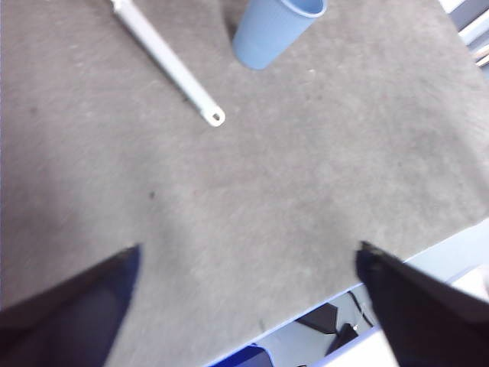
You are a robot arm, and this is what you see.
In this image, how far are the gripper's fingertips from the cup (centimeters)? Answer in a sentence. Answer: The cup sits 33.9 centimeters from the gripper's fingertips.
